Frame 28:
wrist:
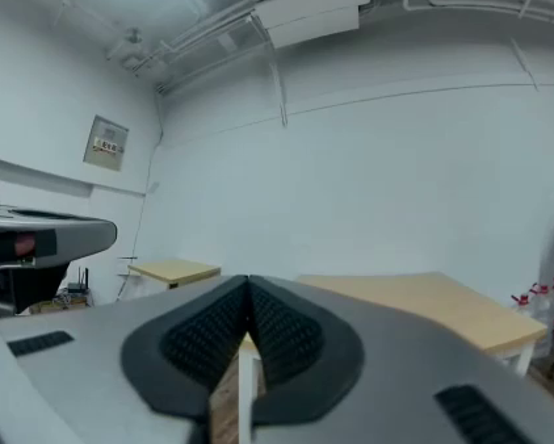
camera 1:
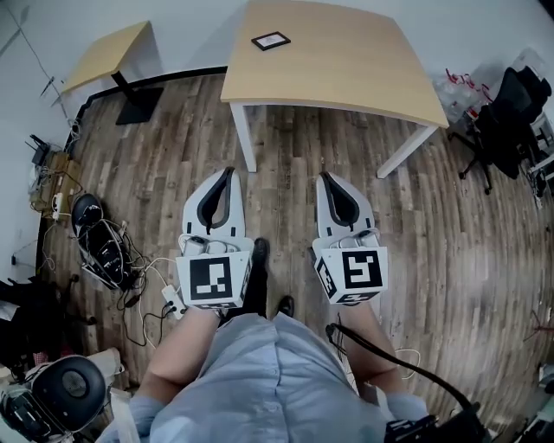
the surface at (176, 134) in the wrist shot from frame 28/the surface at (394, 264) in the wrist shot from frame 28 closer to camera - the surface at (394, 264) in the wrist shot from frame 28
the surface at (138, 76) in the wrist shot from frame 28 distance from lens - 1.53 m
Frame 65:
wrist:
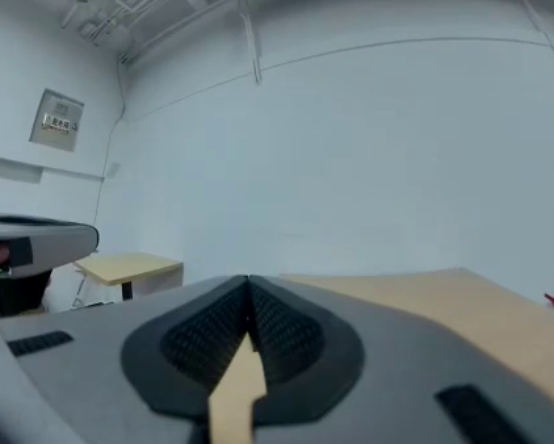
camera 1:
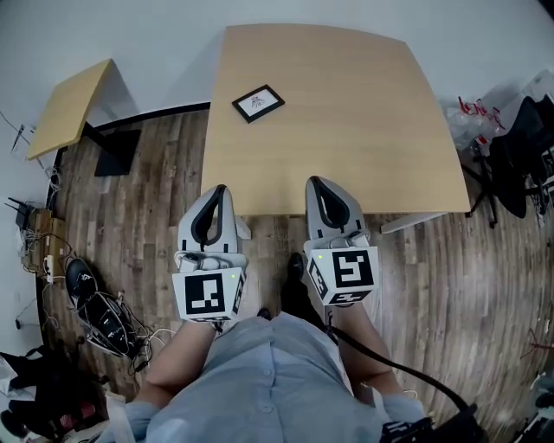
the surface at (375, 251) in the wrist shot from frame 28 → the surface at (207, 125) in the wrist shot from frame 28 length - 1.82 m
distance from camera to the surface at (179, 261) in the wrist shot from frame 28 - 1.69 m
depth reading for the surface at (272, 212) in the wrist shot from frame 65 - 1.06 m
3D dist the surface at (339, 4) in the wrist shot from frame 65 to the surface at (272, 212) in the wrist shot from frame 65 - 1.44 m
